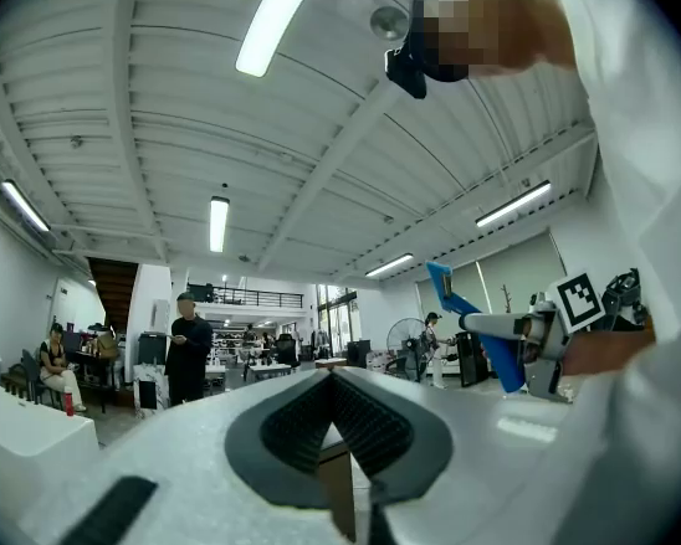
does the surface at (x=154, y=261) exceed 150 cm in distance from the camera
Yes
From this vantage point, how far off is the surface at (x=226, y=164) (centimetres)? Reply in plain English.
From where the picture was taken, the surface at (x=226, y=164) is about 156.3 cm away.
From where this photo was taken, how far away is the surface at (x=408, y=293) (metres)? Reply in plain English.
Relative to the camera, the surface at (x=408, y=293) sits at a depth of 5.130 m.
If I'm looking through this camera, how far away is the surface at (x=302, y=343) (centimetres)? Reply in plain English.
Along the camera's viewing axis, the surface at (x=302, y=343) is 577.6 cm out.
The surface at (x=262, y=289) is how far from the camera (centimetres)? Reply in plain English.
Seen from the camera, the surface at (x=262, y=289) lies at a depth of 557.9 cm.
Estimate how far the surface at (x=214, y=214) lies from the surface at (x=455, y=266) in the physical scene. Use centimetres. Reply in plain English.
As the crow flies, the surface at (x=455, y=266) to the surface at (x=214, y=214) is 483.4 cm.
